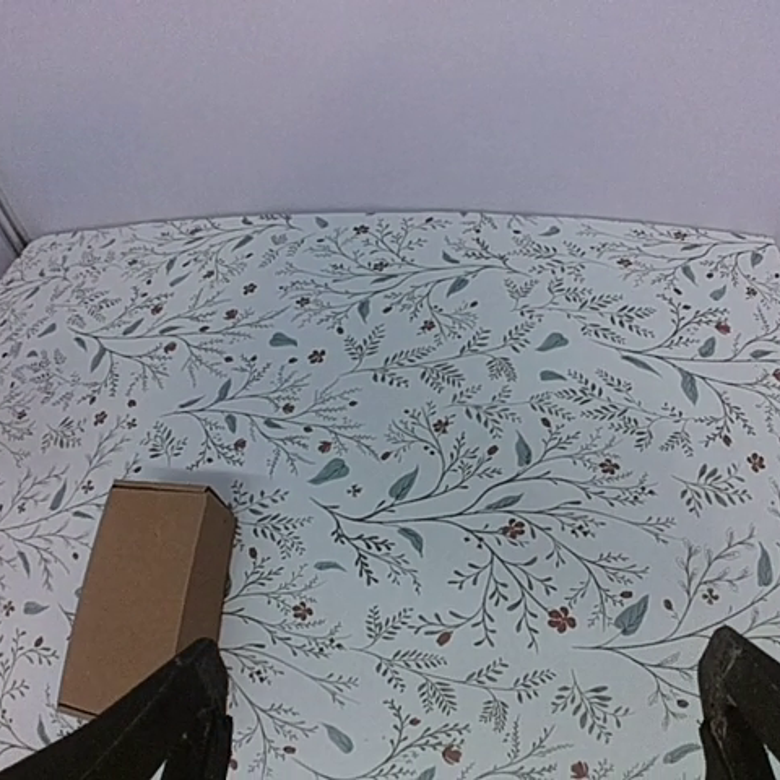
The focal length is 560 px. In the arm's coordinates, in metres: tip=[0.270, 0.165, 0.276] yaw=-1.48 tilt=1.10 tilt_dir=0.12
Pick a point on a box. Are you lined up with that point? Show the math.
Box: at (158, 561)
Spot straight below the gripper: (490, 730)
Offset right in the image: about -0.221 m
Offset up in the image: about 0.097 m
Image right, in the arm's axes = (cos(yaw), sin(yaw)) = (cos(-1.48), sin(-1.48)) = (0.091, -0.996)
Image up, in the arm's axes = (-sin(yaw), cos(yaw)) = (0.996, 0.091)
Move = offset right * image right + offset up * image up = -0.221 * (0.091, -0.996) + 0.097 * (0.996, 0.091) = (0.077, 0.229) m
Target = tip + move = (0.270, 0.165) + (0.077, 0.229) = (0.347, 0.394) m
Distance to move = sqrt(0.077^2 + 0.229^2) = 0.242 m
Lined up (within 0.02 m)? 0.242 >= 0.02, so no
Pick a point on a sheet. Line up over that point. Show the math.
Sheet: at (524, 450)
Spot straight below the gripper: (490, 730)
Offset right in the image: about 0.034 m
Offset up in the image: about 0.210 m
Image right, in the arm's axes = (cos(yaw), sin(yaw)) = (cos(-1.48), sin(-1.48)) = (0.091, -0.996)
Image up, in the arm's axes = (-sin(yaw), cos(yaw)) = (0.996, 0.091)
Move = offset right * image right + offset up * image up = 0.034 * (0.091, -0.996) + 0.210 * (0.996, 0.091) = (0.212, -0.015) m
Target = tip + move = (0.270, 0.165) + (0.212, -0.015) = (0.482, 0.150) m
Distance to move = sqrt(0.212^2 + (-0.015)^2) = 0.213 m
Lined up to begin with (within 0.02 m)? 0.213 >= 0.02, so no
